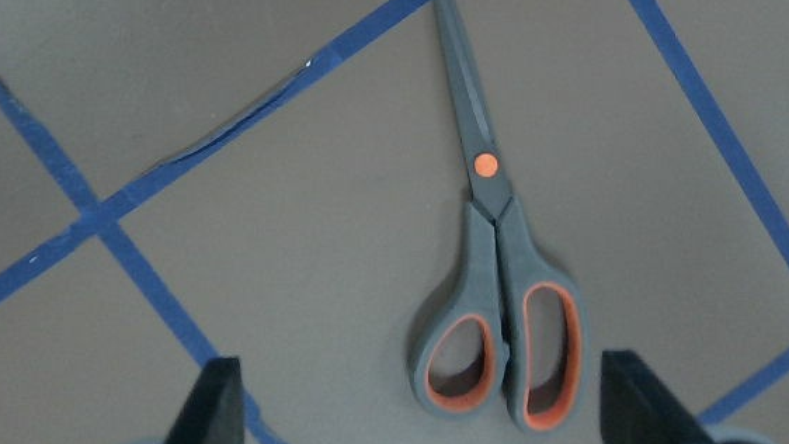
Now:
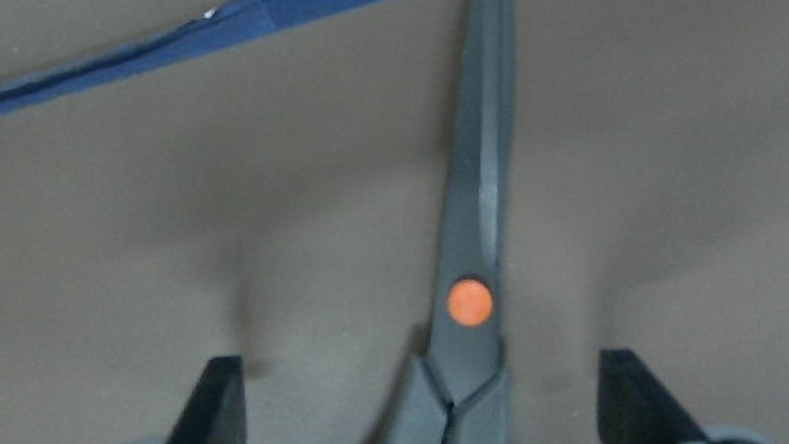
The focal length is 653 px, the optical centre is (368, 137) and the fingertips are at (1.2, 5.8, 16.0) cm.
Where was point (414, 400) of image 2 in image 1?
[475, 223]
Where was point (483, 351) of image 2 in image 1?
[501, 187]
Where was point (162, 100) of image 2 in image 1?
[297, 116]
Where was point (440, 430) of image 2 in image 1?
[492, 233]
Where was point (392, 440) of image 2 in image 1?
[470, 248]
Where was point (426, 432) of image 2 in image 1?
[486, 237]
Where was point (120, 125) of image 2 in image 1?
[279, 136]
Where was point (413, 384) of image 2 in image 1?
[471, 215]
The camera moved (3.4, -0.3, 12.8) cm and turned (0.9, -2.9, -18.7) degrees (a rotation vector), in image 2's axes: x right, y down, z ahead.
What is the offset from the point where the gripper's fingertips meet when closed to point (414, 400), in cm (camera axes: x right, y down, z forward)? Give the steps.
Match in image 1: (475, 223)
Lens distortion: small
With the camera's turn undone = (475, 223) rotated by (-0.9, 2.9, 18.7) degrees = (474, 270)
Parallax in y = 270 − 400 = -130 px
Pixels from centre = 270 − 137 = 133 px
Depth = (focal length × move down − pixels from centre × move ahead) ÷ parallax = (653 × (-0.3) − 133 × 12.8) ÷ (-130) = (-195.9 − 1702.4) ÷ (-130) = -1898.3 ÷ (-130) = 14.6 cm
Right of the camera = (x − centre x) × depth ÷ focal length = (414 − 368) × 14.6 ÷ 653 = 1.0 cm
Down from the camera = (y − centre y) × depth ÷ focal length = (400 − 137) × 14.6 ÷ 653 = 5.9 cm
Offset = (right, down, depth) − fingertips = (1.0, 5.9, 14.6) − (1.2, 5.8, 16.0) = (-0.2, 0.1, -1.4) cm
Between the fingers? yes
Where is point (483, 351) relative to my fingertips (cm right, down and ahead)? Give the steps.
Match in image 1: (501, 187)
Lens distortion: small
With the camera's turn undone = (501, 187) rotated by (-0.9, 2.9, 18.7) degrees = (510, 244)
Parallax in y = 244 − 351 = -107 px
Pixels from centre = 244 − 137 = 107 px
Depth = (focal length × move down − pixels from centre × move ahead) ÷ parallax = (653 × (-0.3) − 107 × 12.8) ÷ (-107) = (-195.9 − 1369.6) ÷ (-107) = -1565.5 ÷ (-107) = 14.6 cm
Right of the camera = (x − centre x) × depth ÷ focal length = (483 − 368) × 14.6 ÷ 653 = 2.6 cm
Down from the camera = (y − centre y) × depth ÷ focal length = (351 − 137) × 14.6 ÷ 653 = 4.8 cm
Offset = (right, down, depth) − fingertips = (2.6, 4.8, 14.6) − (1.2, 5.8, 16.0) = (1.4, -1.0, -1.4) cm
Between the fingers? maybe
